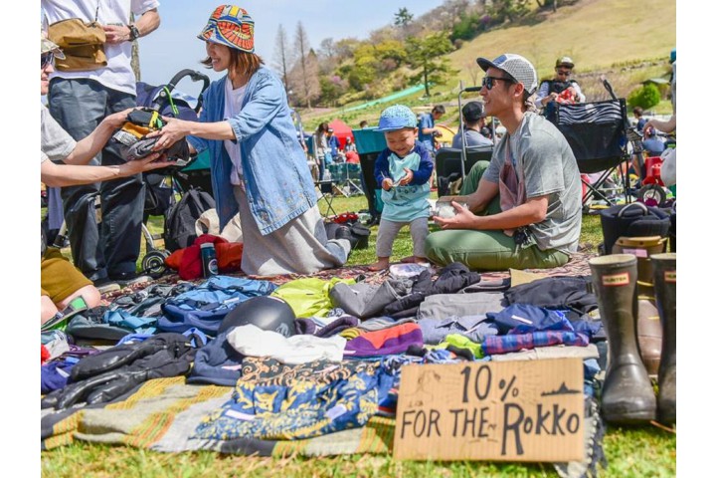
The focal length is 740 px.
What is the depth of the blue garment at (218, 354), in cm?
305.5
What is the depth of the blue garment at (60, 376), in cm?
295.8
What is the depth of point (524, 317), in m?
3.178
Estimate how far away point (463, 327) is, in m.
3.289
